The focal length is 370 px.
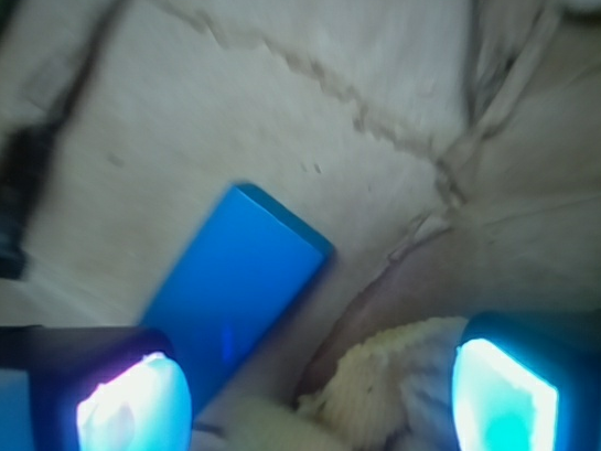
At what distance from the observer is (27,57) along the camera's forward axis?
0.10 meters

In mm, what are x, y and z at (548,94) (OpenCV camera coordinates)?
(54, -28, 75)

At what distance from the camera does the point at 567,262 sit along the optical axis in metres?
0.09

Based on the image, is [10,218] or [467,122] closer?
[467,122]

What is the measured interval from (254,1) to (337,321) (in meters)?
0.09

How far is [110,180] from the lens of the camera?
4.26 inches

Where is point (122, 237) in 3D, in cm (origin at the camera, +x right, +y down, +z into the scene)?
(-5.5, 0.4, 11.0)

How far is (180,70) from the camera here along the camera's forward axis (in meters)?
0.10

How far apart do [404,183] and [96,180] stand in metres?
0.09

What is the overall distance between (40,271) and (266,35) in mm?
104

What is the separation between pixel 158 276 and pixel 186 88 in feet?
0.18

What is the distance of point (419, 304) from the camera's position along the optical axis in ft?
0.32

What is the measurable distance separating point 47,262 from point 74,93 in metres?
0.06

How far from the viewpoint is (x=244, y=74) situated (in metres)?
0.10

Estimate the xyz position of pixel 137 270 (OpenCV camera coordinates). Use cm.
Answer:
(-5.0, 1.4, 11.1)

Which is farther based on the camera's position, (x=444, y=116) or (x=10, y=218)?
(x=10, y=218)

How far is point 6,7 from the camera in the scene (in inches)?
4.06

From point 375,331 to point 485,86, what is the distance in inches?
2.60

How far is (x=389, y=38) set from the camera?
90mm

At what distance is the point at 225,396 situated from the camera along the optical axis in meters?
0.11
